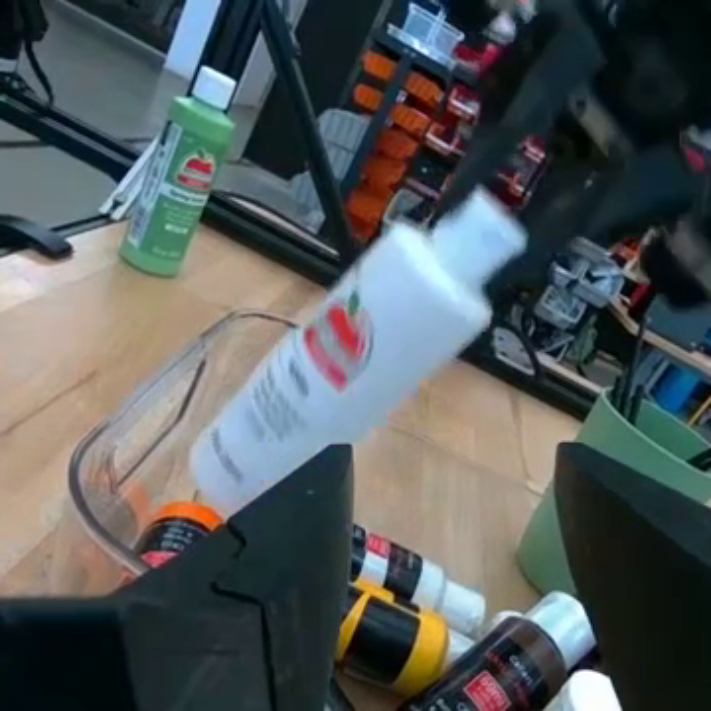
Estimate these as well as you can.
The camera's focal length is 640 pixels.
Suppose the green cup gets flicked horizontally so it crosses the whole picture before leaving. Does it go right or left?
left
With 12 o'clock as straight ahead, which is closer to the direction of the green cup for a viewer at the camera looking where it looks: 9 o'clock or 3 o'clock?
3 o'clock
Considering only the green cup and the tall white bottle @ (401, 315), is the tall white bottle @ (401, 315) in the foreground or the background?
the foreground
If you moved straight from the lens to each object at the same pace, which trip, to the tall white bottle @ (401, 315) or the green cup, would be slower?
the green cup
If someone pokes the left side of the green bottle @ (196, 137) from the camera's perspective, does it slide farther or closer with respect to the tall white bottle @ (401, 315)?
closer
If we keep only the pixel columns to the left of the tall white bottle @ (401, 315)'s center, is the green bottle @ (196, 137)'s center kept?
yes
